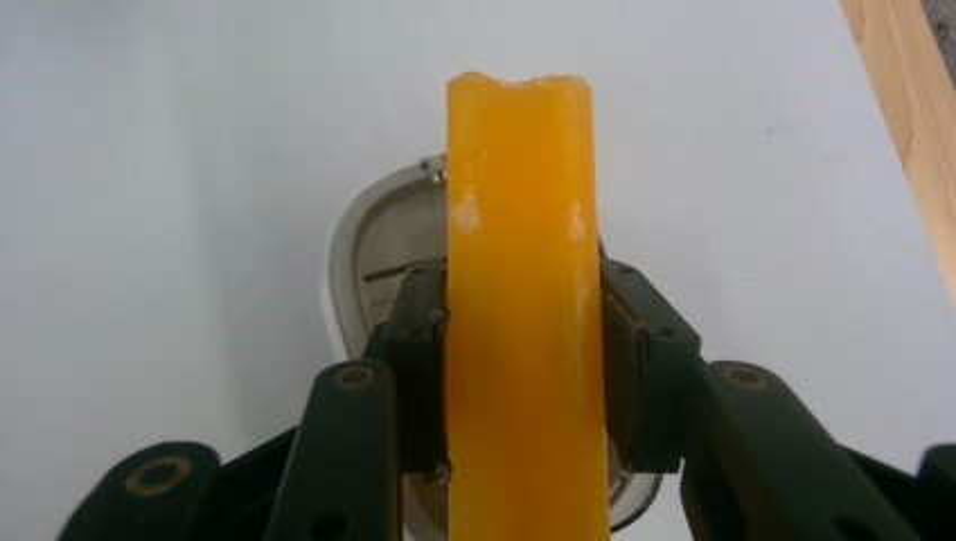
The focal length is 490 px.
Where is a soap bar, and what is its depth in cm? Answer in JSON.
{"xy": [521, 334], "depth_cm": 8.6}
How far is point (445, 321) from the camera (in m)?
0.09
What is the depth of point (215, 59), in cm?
20.8
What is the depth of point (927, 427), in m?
0.20
